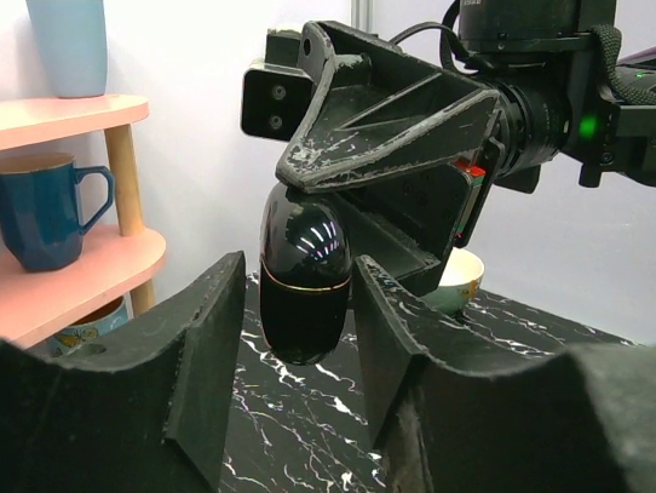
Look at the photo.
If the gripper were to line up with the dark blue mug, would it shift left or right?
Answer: left
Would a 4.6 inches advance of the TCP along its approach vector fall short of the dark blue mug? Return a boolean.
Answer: true
